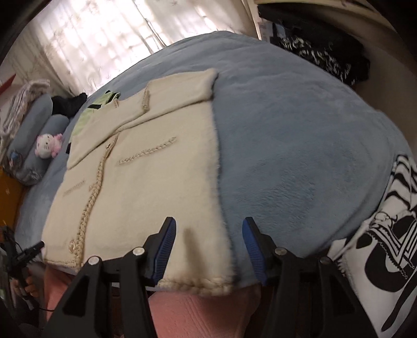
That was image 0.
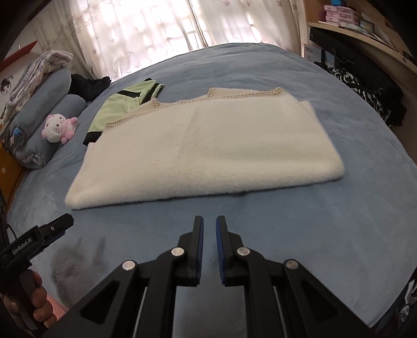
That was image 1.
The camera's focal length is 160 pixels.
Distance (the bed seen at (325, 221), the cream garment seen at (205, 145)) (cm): 21
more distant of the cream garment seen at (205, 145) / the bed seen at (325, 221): cream garment
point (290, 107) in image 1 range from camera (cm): 30
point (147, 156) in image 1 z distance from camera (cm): 26
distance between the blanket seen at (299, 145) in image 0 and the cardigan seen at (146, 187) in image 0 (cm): 21
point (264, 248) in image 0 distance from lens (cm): 8
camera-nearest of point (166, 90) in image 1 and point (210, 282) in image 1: point (210, 282) in image 1
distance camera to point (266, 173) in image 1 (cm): 22
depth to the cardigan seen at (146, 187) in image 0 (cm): 21
